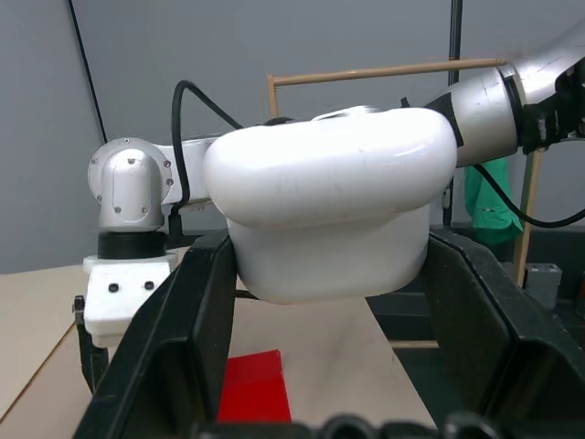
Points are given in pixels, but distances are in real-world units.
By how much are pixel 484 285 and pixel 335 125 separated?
0.042m

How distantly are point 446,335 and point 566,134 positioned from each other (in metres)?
0.268

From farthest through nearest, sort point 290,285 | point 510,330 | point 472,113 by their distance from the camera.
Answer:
point 472,113
point 290,285
point 510,330

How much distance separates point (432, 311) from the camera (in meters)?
0.089

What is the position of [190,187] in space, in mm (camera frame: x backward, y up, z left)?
(-302, 29, 86)

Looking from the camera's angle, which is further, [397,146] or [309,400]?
[309,400]

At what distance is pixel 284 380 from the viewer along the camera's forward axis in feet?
1.149

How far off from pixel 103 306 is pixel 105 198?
8.1 cm

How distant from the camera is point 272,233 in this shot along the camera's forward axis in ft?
0.272

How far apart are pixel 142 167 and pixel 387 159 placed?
244 millimetres

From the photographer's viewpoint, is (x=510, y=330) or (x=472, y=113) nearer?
(x=510, y=330)

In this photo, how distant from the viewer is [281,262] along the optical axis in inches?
3.42

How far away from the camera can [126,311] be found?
23.9 cm

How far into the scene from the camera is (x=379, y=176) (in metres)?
0.069

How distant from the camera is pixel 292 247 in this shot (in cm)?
8.5

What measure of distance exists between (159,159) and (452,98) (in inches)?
9.49

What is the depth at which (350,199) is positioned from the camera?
0.071m

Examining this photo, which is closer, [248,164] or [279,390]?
[248,164]

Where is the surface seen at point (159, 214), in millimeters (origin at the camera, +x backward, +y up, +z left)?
(-284, 6, 105)

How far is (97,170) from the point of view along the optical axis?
10.95 inches

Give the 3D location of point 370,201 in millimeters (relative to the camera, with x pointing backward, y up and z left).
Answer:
(-72, 4, -15)

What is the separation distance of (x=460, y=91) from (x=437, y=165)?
0.853 feet

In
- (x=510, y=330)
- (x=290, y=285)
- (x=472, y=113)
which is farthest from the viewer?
(x=472, y=113)
